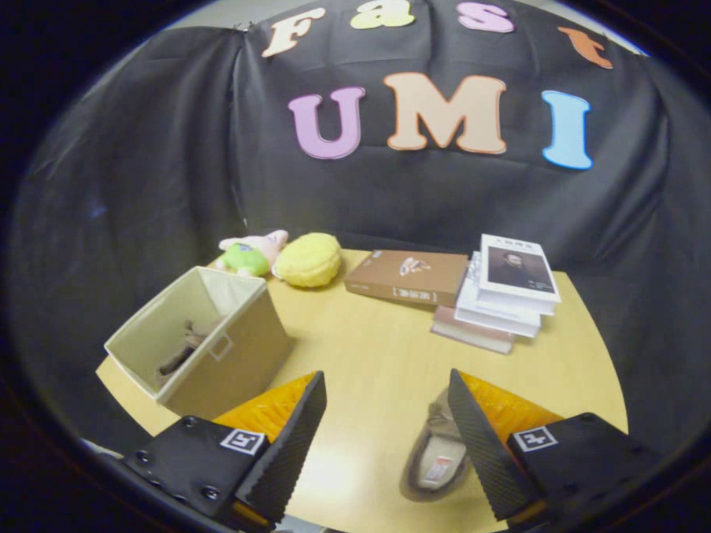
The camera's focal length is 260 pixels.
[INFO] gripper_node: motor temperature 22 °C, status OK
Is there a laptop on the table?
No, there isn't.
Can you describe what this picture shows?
A two-fingered gripper is held over a light wooden table with a shoe, a storage box, soft toys and books, in front of a dark curtain with colourful letters.
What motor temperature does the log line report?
The log line reports a motor temperature of 22 °C.
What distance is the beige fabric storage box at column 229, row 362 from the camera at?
319 millimeters.
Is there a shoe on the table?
Yes, there is.
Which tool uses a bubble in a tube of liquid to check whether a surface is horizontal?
A spirit level
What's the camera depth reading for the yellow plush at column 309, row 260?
614 millimeters.
